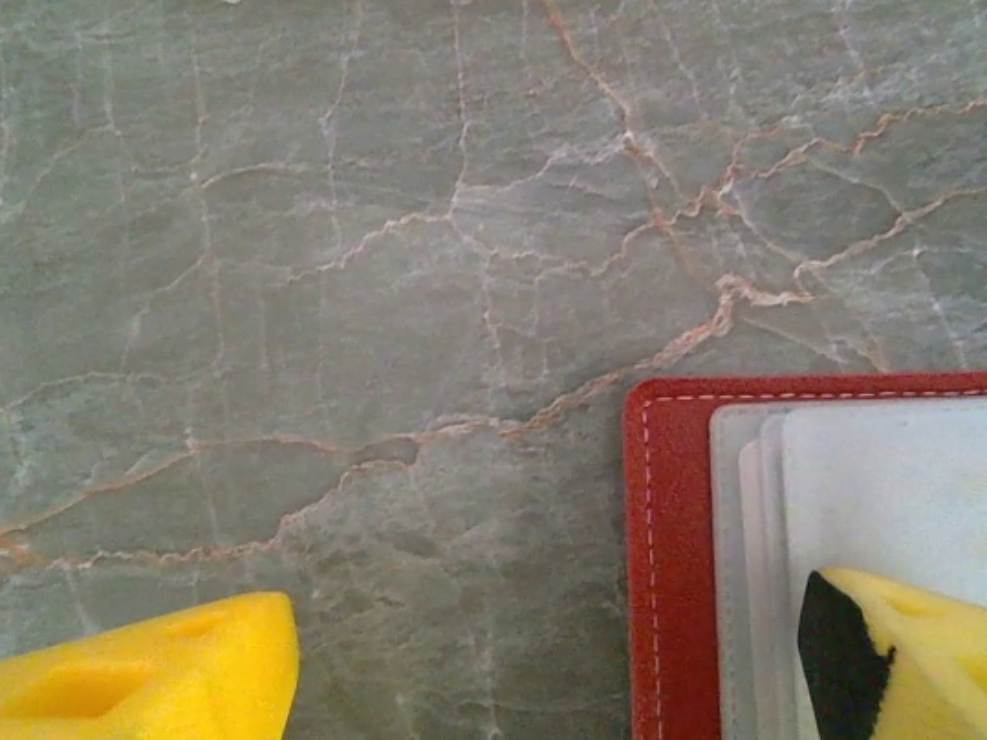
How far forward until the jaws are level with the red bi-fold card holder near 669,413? 2.5 centimetres
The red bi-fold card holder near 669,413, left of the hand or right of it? right
